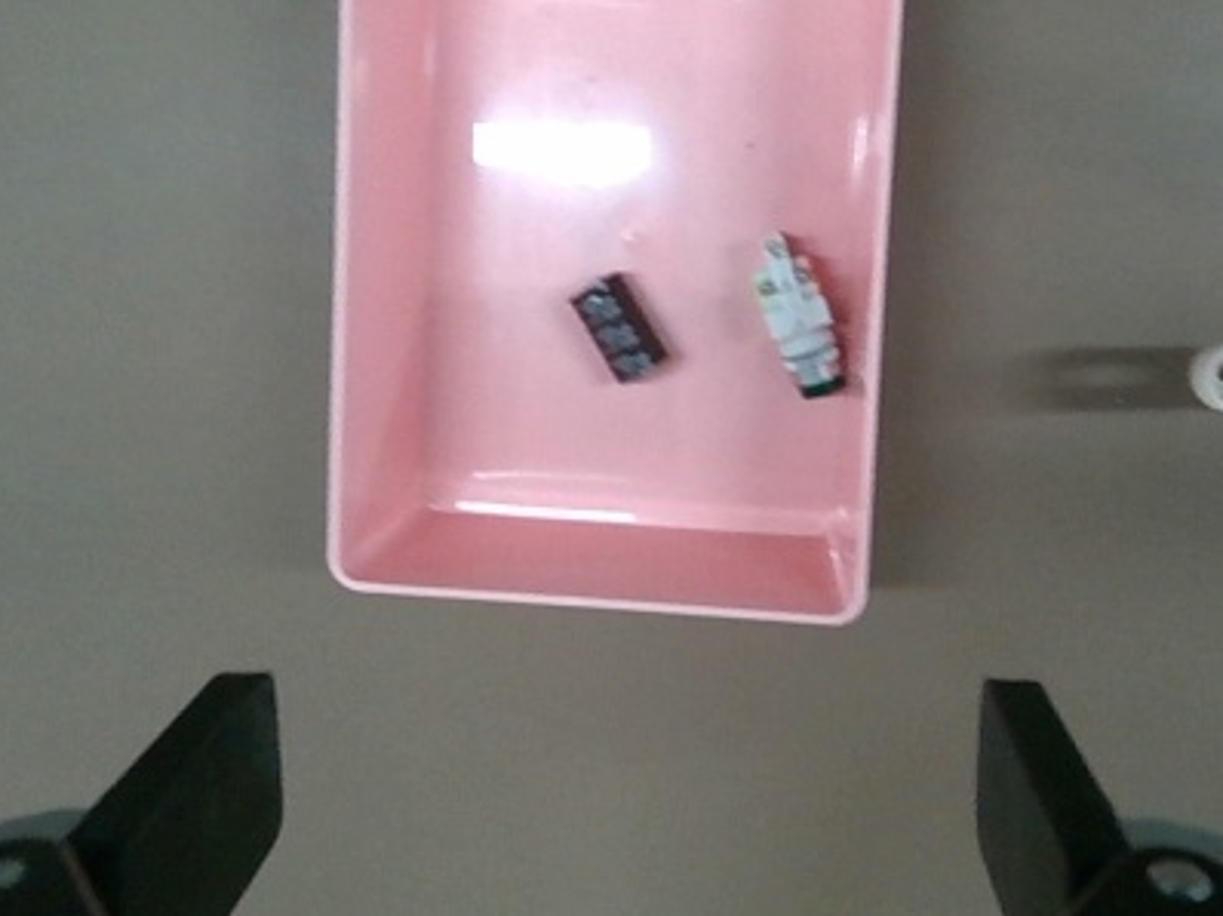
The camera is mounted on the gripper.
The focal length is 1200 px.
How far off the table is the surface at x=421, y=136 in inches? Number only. 0.7
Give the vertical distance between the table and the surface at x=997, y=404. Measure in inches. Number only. 0.0
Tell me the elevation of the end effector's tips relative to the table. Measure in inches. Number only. 17.9
